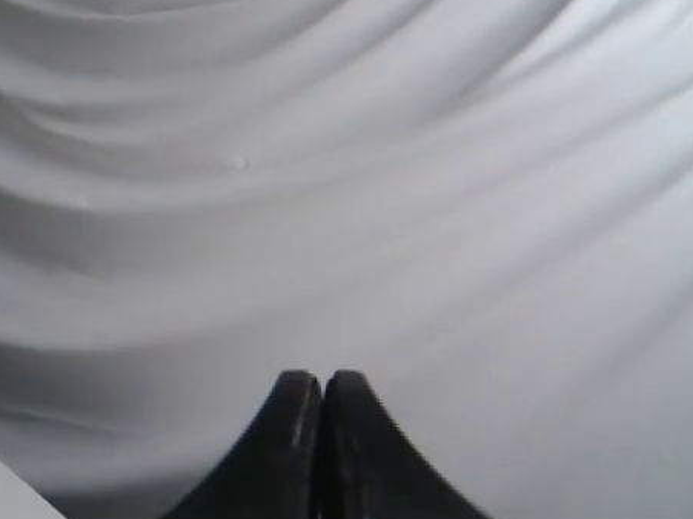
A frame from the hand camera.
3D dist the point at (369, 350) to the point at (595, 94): 16.1 inches.
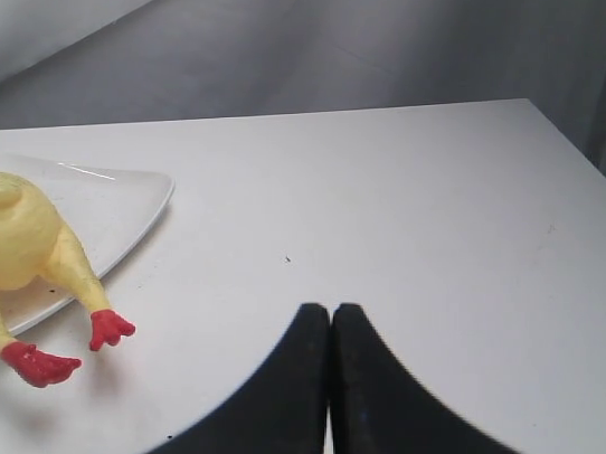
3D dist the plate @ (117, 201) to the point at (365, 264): 9.3 inches.
